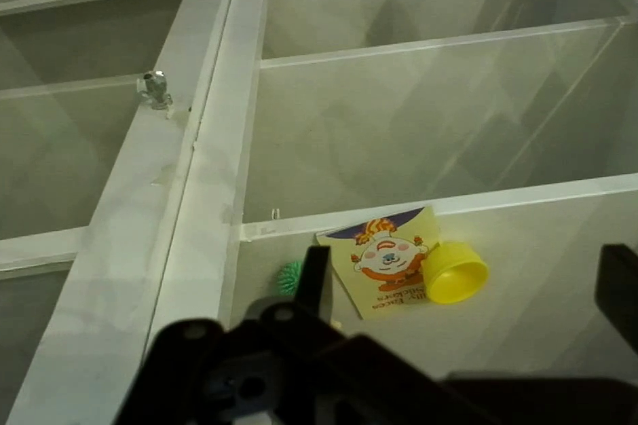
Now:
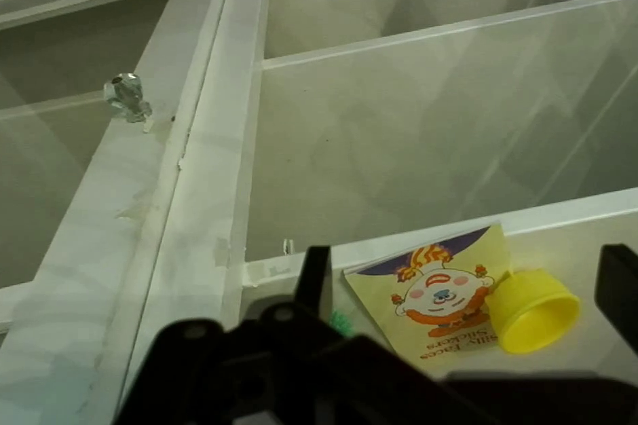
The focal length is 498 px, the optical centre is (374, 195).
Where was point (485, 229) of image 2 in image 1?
[420, 209]
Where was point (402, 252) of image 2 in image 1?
[359, 222]
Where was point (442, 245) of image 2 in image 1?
[388, 219]
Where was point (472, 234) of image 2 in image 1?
[410, 212]
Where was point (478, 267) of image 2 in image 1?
[416, 237]
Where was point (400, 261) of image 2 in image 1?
[357, 229]
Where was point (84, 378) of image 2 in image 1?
[133, 290]
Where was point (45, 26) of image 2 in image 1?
[65, 10]
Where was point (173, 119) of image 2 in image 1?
[190, 109]
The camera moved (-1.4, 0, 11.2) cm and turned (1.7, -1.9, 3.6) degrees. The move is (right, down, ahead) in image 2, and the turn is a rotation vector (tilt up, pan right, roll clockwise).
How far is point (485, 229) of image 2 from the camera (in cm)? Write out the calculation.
Same point in image 1: (420, 209)
Lens distortion: small
Without the rotation = (420, 209) rotated by (-1.7, 1.9, -3.6) degrees = (438, 220)
Shift in x = 438 - 485 = -47 px
Pixels from centre = 438 - 374 = 64 px
Depth = (focal length × move right - pixels from centre × move ahead) / shift = (498 × (-1.4) - 64 × 11.2) / (-47) = (-697.2 - 716.8) / (-47) = -1414 / (-47) = 30.1 cm
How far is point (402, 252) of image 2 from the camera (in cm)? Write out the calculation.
Same point in image 1: (359, 222)
Lens distortion: small
Without the rotation = (359, 222) rotated by (-1.7, 1.9, -3.6) degrees = (378, 237)
Shift in x = 378 - 402 = -24 px
Pixels from centre = 378 - 374 = 4 px
Depth = (focal length × move right - pixels from centre × move ahead) / shift = (498 × (-1.4) - 4 × 11.2) / (-24) = (-697.2 - 44.8) / (-24) = -742 / (-24) = 30.9 cm
